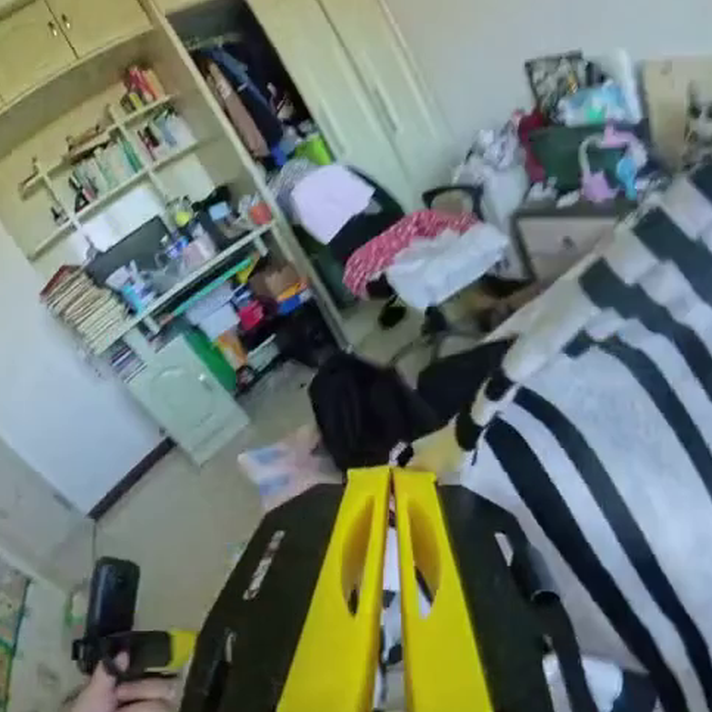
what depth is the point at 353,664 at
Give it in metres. approx. 0.056 m
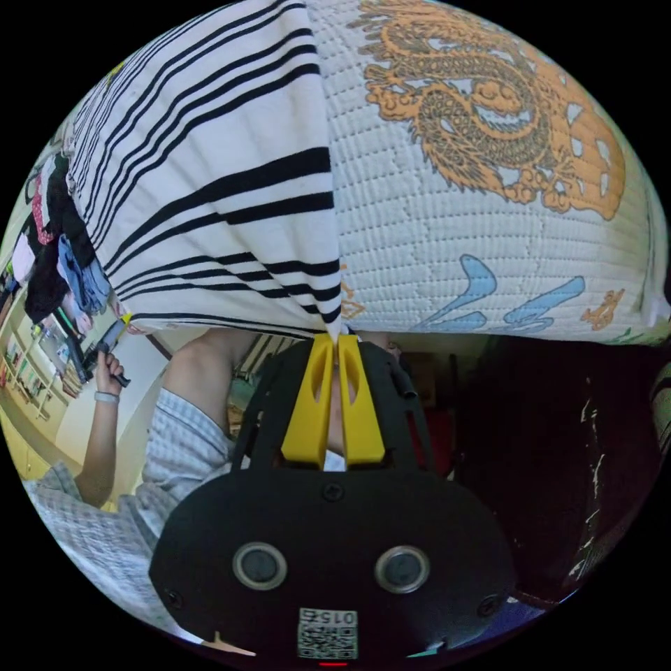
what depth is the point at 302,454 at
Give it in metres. approx. 0.059 m
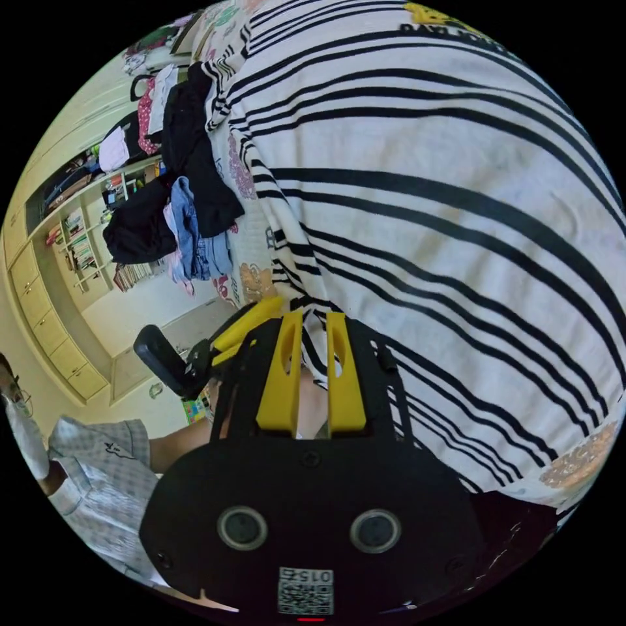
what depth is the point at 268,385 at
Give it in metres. approx. 0.072 m
